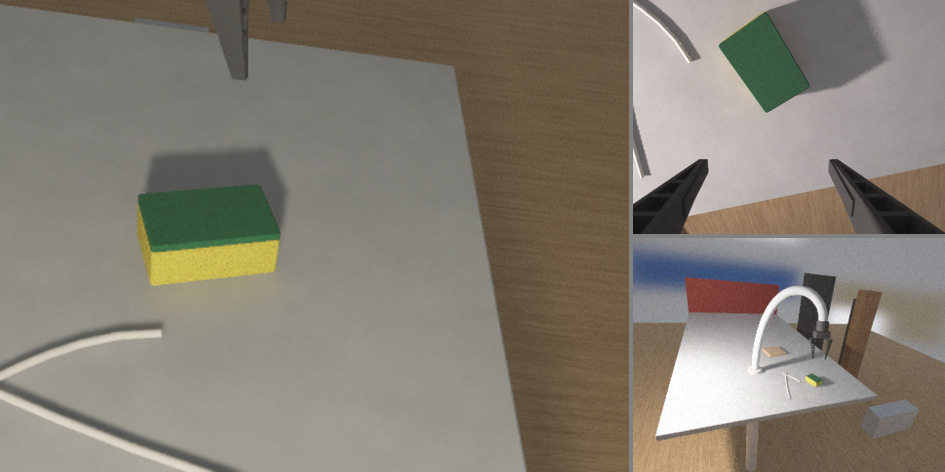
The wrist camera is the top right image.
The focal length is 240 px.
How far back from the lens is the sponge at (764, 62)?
24.9 cm
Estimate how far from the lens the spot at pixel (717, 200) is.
36.7 cm
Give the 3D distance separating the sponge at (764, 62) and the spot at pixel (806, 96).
8.2 cm
